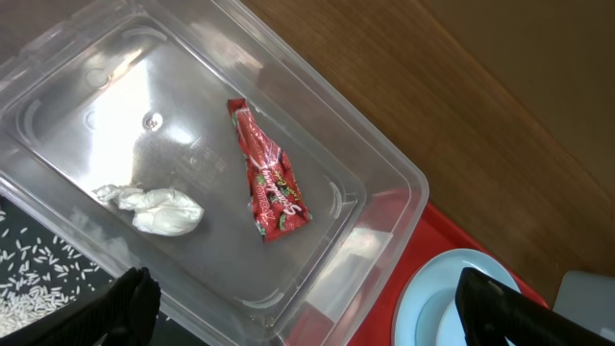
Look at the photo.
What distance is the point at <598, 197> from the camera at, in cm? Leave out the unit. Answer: 47.6
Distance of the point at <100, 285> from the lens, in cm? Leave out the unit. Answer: 25.2
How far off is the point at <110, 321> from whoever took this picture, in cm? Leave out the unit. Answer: 7.4
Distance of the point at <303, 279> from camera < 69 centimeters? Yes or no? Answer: Yes
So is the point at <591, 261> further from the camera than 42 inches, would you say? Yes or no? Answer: No
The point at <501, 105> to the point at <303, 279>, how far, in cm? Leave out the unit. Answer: 37.3
